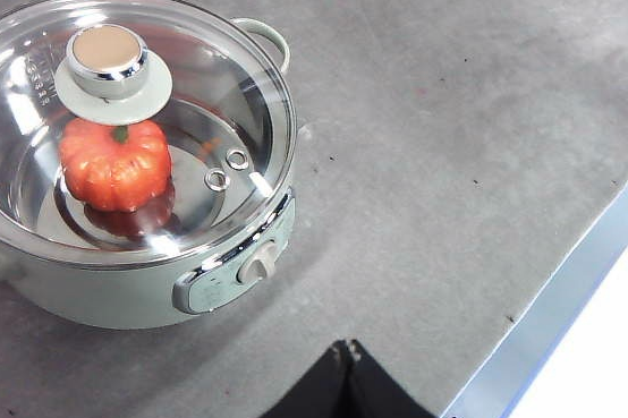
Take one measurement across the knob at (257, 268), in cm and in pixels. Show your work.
Real size ~ 3.8 cm
Opposite edges: (242, 284), (277, 249)
Size in pixels = sqrt((277 - 242)**2 + (284 - 249)**2) = 49 px
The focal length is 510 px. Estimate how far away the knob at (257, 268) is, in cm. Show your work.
Depth = focal length * real size / size in pixels = 510 * 3.8 / 49 = 39.6 cm
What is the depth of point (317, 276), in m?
0.488
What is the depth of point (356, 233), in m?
0.517
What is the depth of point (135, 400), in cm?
41.4
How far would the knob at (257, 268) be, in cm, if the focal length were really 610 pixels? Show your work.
Depth = focal length * real size / size in pixels = 610 * 3.8 / 49 = 47.3 cm
